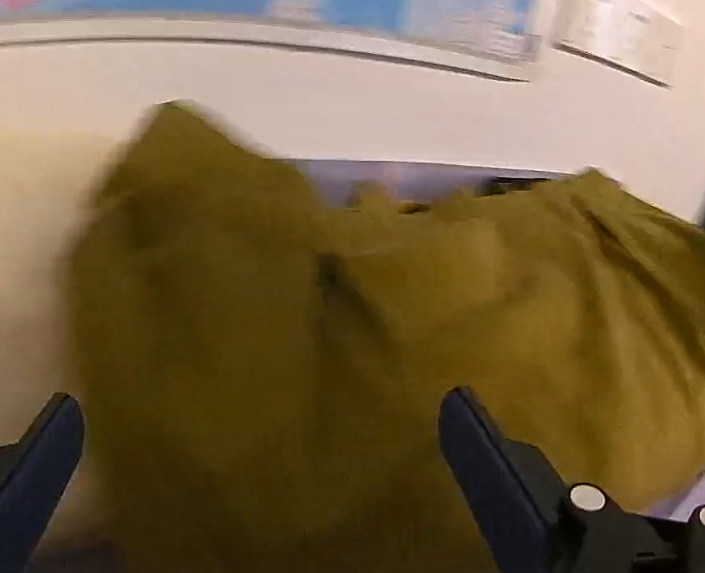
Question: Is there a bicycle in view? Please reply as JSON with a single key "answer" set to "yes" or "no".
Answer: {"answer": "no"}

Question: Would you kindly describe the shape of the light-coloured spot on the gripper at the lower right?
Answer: It is round.

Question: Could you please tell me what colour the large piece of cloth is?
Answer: Olive or mustard yellow

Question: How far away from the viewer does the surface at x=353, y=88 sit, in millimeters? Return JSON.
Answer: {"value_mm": 363}

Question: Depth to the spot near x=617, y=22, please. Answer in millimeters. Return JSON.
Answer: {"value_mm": 419}

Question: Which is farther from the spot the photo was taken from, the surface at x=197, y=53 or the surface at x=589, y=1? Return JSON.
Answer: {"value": "surface at x=589, y=1"}

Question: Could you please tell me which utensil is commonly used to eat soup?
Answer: A spoon

